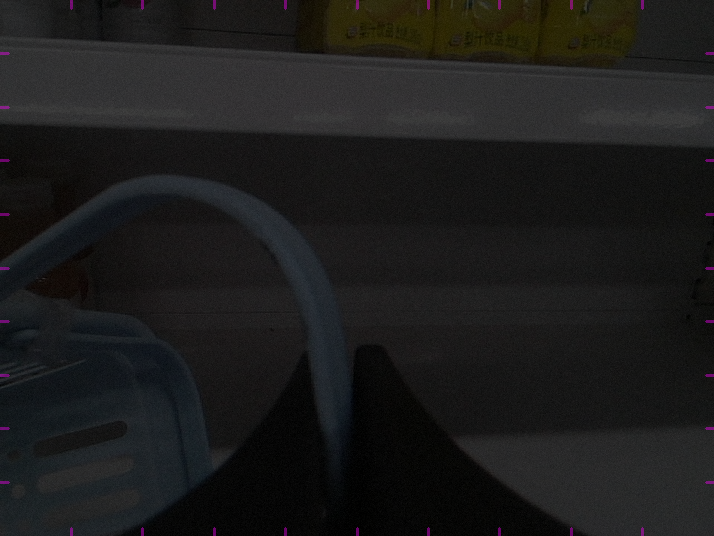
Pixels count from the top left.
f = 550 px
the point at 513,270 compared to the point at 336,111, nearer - the point at 336,111
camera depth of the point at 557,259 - 0.677 m
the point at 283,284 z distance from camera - 0.642 m
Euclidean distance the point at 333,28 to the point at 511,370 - 0.413 m
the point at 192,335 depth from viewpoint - 0.579 m
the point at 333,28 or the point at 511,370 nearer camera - the point at 333,28
